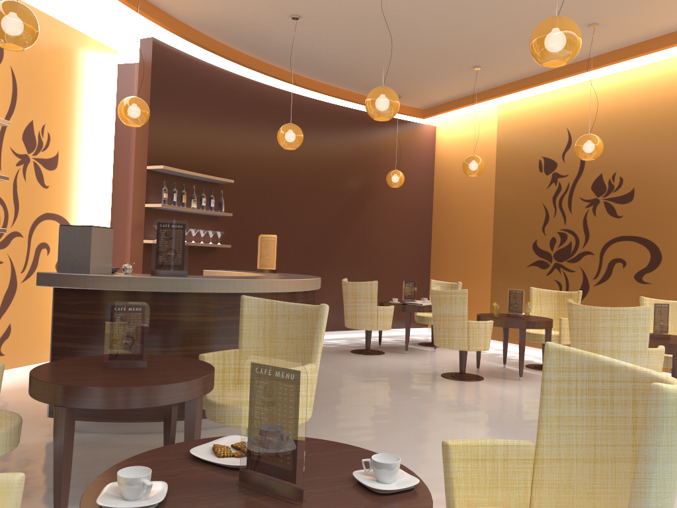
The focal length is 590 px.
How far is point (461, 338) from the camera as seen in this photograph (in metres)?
6.34

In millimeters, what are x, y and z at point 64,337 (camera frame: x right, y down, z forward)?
(-1901, 580, 4067)

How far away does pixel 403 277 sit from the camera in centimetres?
1043

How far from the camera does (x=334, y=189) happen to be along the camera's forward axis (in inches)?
376

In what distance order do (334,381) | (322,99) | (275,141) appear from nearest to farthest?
(334,381) → (275,141) → (322,99)

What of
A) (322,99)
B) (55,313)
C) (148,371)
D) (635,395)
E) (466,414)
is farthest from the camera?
(322,99)

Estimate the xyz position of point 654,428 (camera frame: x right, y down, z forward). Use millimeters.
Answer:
(724, 400, 1345)

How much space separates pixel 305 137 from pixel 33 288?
14.9 ft

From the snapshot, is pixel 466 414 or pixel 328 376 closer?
pixel 466 414

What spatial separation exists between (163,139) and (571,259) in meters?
5.66

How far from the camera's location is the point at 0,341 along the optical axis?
5.94m

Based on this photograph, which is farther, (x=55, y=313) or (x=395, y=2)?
(x=395, y=2)

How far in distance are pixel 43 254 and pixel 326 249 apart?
432 cm

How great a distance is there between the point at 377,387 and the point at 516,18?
14.0 feet

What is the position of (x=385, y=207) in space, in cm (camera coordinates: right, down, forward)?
(81, -81, 1019)

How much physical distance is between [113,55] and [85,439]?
521 cm

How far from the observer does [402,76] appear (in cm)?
860

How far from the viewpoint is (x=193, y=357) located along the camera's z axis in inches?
164

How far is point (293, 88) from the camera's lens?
9.05 m

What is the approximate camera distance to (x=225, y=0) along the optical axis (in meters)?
6.30

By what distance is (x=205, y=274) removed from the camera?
20.9 feet

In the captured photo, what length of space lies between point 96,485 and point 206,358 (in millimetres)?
2012

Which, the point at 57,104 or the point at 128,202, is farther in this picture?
the point at 128,202
